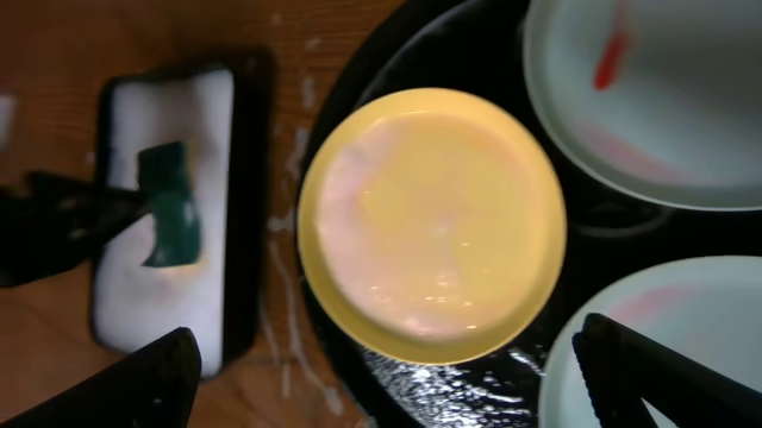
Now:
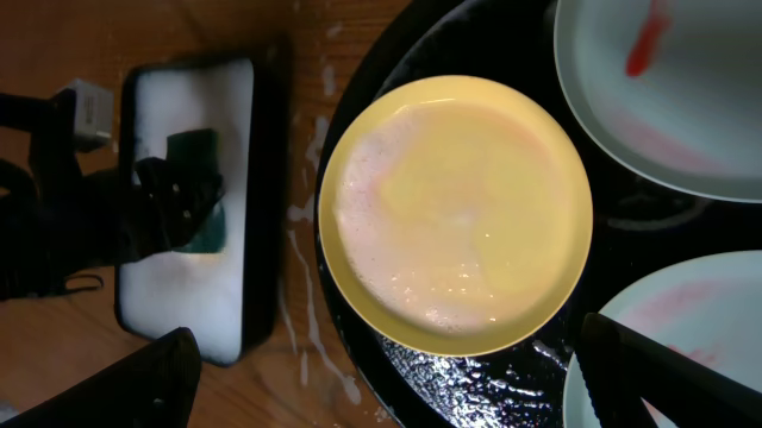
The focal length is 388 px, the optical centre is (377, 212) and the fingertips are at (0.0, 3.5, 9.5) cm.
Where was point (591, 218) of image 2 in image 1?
[564, 226]
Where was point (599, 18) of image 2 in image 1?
[568, 31]
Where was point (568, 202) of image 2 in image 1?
[541, 211]
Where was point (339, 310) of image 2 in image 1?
[321, 322]
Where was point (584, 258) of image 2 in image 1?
[557, 265]
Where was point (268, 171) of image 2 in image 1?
[247, 182]
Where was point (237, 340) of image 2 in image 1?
[218, 353]
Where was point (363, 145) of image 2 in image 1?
[343, 156]
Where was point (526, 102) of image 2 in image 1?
[500, 113]
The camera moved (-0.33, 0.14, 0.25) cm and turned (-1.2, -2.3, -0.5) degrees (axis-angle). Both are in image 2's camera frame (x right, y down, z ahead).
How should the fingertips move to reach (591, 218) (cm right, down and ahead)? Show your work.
In image 1: (564, 226)
Lens distortion: small
Corrected for the turn = (564, 226) rotated by (1.2, 2.3, 0.5) degrees = (583, 220)
Disparity in x = 583 - 591 = -8 px, too small to triangulate
Estimated depth ≈ 21.2 cm
Right of the camera = (x - centre x) × depth / focal length = (591 - 377) × 21.2 / 388 = 11.7 cm
Down from the camera = (y - centre y) × depth / focal length = (218 - 212) × 21.2 / 388 = 0.3 cm
From the fingertips = (right, down, depth) - fingertips = (11.7, 0.3, 21.2) - (0.0, 3.5, 9.5) = (11.7, -3.2, 11.7) cm
Would closing now pinch that exact spot? no
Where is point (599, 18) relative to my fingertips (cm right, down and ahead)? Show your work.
In image 1: (568, 31)
Lens distortion: small
Corrected for the turn = (568, 31) rotated by (1.2, 2.3, 0.5) degrees = (592, 19)
Disparity in x = 592 - 599 = -7 px, too small to triangulate
Estimated depth ≈ 21.1 cm
Right of the camera ≈ 12.2 cm
Down from the camera ≈ -10.7 cm
From the fingertips = (right, down, depth) - fingertips = (12.2, -10.7, 21.1) - (0.0, 3.5, 9.5) = (12.2, -14.2, 11.6) cm
Would closing now pinch that exact spot? no
